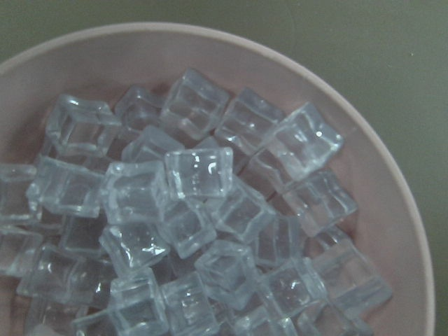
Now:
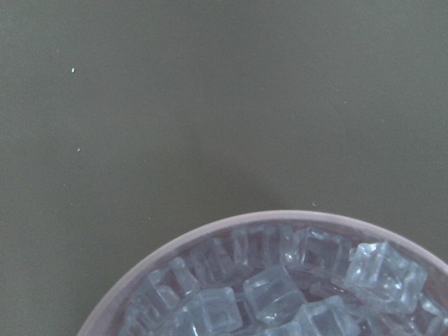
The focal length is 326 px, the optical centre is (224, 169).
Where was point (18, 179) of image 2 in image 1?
out of view
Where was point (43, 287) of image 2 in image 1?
out of view
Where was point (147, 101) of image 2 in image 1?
out of view
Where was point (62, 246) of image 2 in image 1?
out of view
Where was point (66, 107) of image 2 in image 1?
out of view
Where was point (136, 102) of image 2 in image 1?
out of view
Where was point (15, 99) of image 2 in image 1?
out of view
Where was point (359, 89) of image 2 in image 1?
out of view
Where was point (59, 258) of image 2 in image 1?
out of view
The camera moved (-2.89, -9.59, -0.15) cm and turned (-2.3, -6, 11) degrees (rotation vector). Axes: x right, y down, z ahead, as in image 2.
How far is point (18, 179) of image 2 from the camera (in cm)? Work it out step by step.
In image 1: out of view, so can't triangulate
Estimated depth ≈ 24.0 cm
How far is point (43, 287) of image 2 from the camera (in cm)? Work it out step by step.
In image 1: out of view, so can't triangulate
Estimated depth ≈ 23.3 cm
